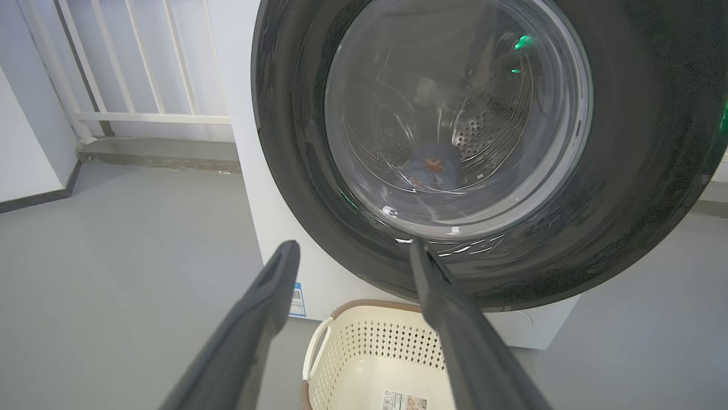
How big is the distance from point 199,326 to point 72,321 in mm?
279

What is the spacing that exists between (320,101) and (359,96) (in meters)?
0.052

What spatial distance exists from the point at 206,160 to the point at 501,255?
1116mm

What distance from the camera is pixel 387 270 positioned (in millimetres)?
406

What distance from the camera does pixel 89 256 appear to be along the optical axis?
727mm

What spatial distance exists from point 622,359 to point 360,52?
718 millimetres

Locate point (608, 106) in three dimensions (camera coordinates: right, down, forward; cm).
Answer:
(24.3, -9.3, 26.6)

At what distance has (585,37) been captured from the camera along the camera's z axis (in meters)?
0.250

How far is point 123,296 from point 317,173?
0.611m

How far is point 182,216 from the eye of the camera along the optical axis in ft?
2.982

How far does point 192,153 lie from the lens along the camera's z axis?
1106 mm

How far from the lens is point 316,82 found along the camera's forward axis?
33.6 cm

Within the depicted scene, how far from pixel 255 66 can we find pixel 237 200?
0.774m

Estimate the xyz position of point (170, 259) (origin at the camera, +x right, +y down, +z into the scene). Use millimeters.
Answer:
(-522, 163, 735)

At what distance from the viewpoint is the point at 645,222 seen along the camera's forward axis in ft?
0.833

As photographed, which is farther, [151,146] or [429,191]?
[151,146]

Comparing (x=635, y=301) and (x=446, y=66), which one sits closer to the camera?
(x=446, y=66)

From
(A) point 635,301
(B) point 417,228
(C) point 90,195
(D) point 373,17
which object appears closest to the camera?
(D) point 373,17

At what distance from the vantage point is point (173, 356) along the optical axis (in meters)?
0.516

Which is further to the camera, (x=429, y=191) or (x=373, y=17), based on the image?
(x=429, y=191)

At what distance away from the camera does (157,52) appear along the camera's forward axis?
38.21 inches

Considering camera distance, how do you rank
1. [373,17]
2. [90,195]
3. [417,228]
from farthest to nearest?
[90,195] > [417,228] > [373,17]

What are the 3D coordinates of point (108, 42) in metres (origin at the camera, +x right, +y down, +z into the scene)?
(-0.940, -0.579, 0.959)
